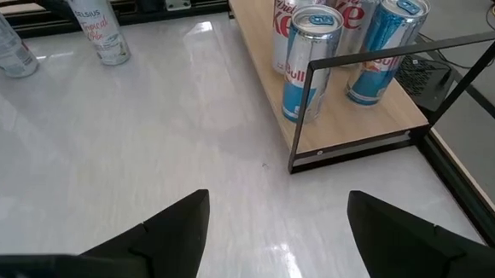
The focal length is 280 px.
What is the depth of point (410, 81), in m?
0.898
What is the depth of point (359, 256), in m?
0.318
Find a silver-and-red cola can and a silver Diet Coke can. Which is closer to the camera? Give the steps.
Silver-and-red cola can: pixel (94, 14), depth ≈ 42.1 cm
Silver Diet Coke can: pixel (283, 14), depth ≈ 33.8 cm
Comparison: 33.8 < 42.1
Closer to the camera: silver Diet Coke can
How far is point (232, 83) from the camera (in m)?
0.479
